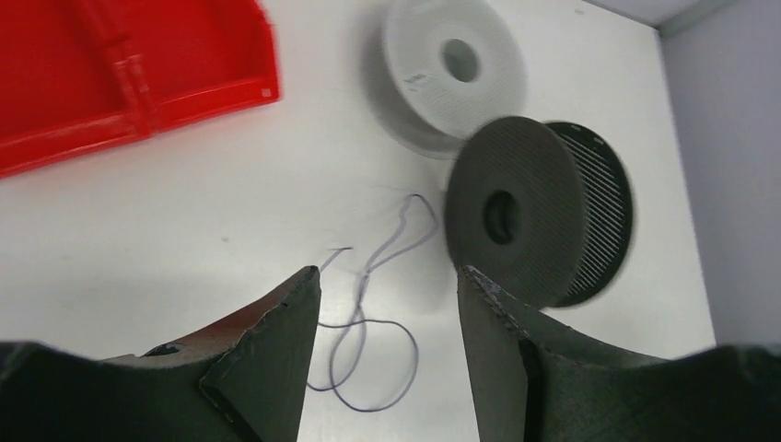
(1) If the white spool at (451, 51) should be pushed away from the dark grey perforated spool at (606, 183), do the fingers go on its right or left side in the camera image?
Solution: Right.
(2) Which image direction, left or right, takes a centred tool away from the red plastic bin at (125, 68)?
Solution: Right.
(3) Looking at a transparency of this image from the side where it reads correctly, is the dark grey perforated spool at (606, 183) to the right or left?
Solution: Right.
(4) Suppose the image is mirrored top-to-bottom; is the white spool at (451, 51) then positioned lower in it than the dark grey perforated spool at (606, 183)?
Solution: Yes.
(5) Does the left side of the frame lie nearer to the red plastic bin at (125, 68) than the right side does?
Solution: Yes.
